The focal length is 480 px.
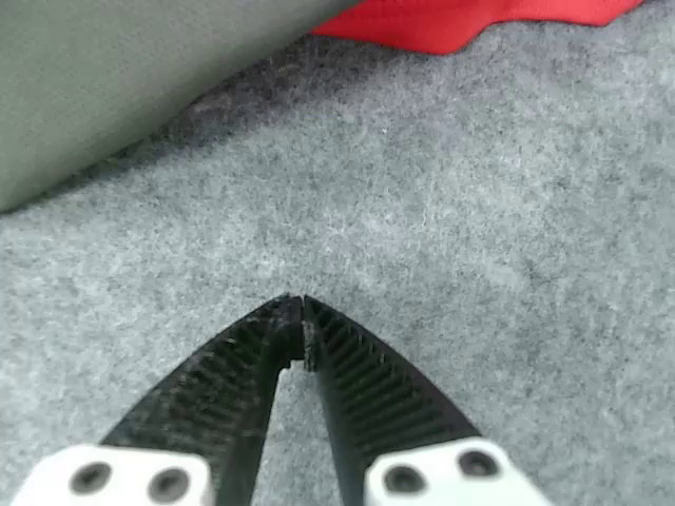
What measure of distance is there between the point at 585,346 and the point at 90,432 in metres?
0.169

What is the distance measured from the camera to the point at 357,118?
170 millimetres

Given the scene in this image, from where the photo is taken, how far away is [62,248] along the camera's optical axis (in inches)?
6.70

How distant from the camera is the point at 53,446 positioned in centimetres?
16.5

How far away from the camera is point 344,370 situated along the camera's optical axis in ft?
0.348

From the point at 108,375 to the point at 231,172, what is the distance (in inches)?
3.24

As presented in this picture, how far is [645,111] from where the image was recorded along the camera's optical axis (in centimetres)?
16.4

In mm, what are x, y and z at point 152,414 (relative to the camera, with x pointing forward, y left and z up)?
(86, 32, -30)

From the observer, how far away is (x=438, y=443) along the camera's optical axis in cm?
8.5

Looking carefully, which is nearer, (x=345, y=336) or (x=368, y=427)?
(x=368, y=427)

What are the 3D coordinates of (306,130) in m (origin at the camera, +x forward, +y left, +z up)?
(0.170, 0.009, 0.042)

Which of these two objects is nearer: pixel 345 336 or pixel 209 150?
pixel 345 336

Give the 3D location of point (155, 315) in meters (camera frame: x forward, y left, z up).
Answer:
(0.167, 0.061, -0.023)

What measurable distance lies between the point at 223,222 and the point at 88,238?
48 millimetres

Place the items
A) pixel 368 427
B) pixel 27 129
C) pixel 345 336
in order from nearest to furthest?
pixel 368 427 < pixel 345 336 < pixel 27 129

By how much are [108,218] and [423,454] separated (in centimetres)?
13.9

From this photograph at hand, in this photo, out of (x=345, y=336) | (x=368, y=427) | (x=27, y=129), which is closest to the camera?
(x=368, y=427)

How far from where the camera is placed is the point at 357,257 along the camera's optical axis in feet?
0.544

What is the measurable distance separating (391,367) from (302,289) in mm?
66

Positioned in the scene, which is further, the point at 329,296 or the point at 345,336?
the point at 329,296

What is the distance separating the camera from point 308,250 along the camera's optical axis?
0.547 feet

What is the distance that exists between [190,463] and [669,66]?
19.1cm

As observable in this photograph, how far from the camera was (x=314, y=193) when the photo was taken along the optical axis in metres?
0.168
